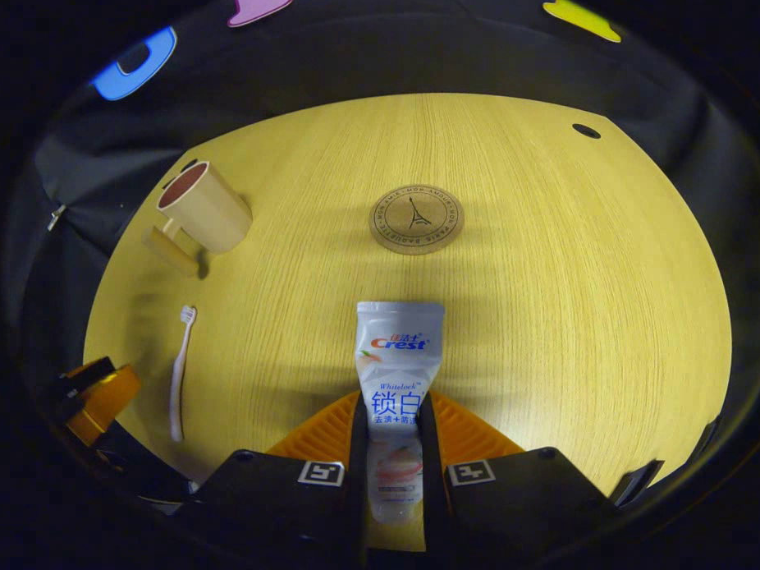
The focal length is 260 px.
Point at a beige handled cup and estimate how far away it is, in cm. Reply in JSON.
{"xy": [203, 207], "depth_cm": 21.2}
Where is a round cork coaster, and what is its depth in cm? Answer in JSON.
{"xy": [418, 213], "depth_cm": 25.8}
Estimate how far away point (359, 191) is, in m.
0.29
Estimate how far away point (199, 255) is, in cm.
28.6
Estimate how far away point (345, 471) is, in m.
0.07
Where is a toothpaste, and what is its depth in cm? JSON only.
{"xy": [400, 326], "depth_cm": 13.4}
